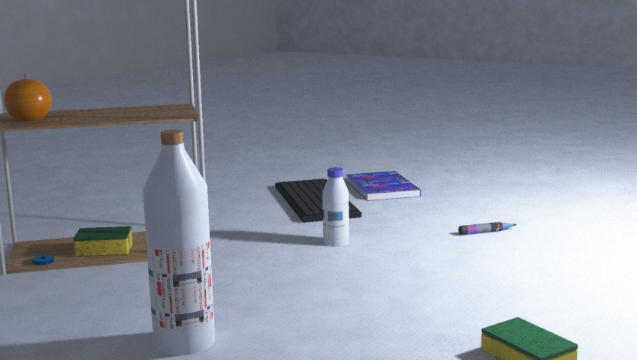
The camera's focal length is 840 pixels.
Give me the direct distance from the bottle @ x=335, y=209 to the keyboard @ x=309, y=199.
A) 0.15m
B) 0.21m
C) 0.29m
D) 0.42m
C) 0.29m
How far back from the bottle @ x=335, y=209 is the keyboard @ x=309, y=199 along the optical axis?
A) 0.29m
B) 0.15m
A) 0.29m
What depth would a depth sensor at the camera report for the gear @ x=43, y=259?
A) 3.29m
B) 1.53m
B) 1.53m
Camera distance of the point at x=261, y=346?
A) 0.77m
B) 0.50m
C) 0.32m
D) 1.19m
D) 1.19m
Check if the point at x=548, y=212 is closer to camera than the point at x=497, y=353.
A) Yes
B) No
B) No
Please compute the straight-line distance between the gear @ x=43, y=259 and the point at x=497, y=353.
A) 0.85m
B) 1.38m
A) 0.85m
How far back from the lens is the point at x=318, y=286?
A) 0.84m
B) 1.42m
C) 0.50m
B) 1.42m
